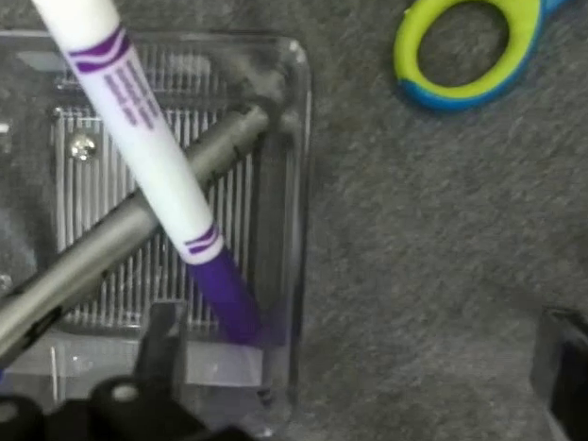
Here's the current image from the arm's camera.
1. How far away from the viewer does the silver marker at (109,242) sit? Tell me briefly.
About 7.6in.
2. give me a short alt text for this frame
Two crossed pen-like items in a clear plastic tray, seen from above by a gripper camera.
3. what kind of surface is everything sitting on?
A mottled dark grey surface that looks like carpet or felt.
4. Estimate the camera's range to point (469,308). Tell me briefly.
About 10.0in.
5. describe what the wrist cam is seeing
A clear plastic tray sits on the left with a white and purple marker lying across a silver-grey, pen-like cylinder. A yellow-green and blue loop that looks like a scissor handle is at the top right. Dark gripper parts show at the bottom left and right edges.
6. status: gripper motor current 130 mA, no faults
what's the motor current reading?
130 mA
